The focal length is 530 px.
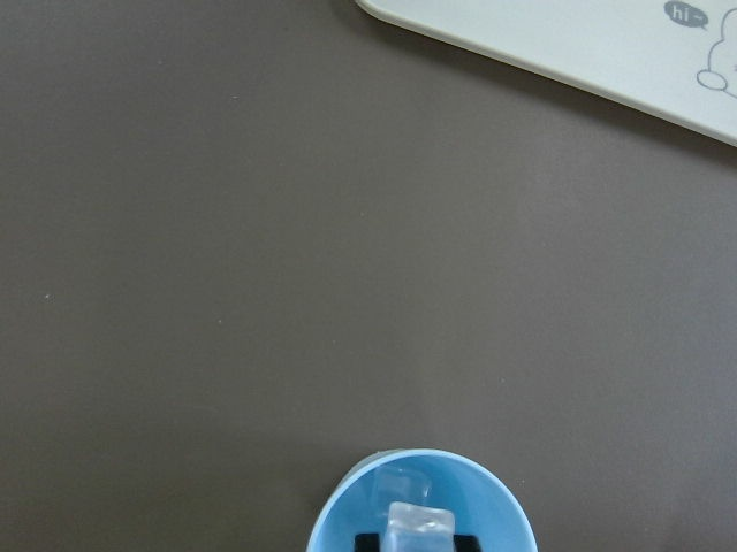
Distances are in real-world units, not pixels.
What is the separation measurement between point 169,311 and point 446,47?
8.27 inches

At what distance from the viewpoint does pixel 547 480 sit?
0.262 metres

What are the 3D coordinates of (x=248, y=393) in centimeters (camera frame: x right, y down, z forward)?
(-5.9, 5.8, 25.8)

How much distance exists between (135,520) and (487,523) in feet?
0.518

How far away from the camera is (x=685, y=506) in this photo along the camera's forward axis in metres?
0.265

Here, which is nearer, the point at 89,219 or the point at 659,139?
the point at 89,219

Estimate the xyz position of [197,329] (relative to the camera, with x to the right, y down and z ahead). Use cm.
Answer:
(-8.5, 2.7, 26.2)

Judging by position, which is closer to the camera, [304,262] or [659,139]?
[304,262]

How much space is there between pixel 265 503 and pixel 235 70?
0.736ft

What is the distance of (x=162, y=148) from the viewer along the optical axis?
0.916ft

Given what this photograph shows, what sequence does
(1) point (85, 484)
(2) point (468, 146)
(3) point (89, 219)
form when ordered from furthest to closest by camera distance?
1. (2) point (468, 146)
2. (3) point (89, 219)
3. (1) point (85, 484)

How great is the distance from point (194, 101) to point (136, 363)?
0.461 ft

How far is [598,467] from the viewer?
26.5 cm

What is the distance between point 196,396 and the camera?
0.256 meters

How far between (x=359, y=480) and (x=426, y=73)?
22.0 centimetres

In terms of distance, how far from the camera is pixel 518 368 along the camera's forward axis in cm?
27.2

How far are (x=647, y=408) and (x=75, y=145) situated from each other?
325 millimetres

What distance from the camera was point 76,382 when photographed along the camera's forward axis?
252mm

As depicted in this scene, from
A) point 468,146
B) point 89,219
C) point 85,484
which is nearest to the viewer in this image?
point 85,484

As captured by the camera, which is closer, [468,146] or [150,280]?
[150,280]

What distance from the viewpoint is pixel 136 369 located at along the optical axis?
0.839 ft

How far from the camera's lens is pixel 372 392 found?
0.864 ft

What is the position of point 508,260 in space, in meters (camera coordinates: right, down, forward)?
(0.074, -0.007, 0.283)
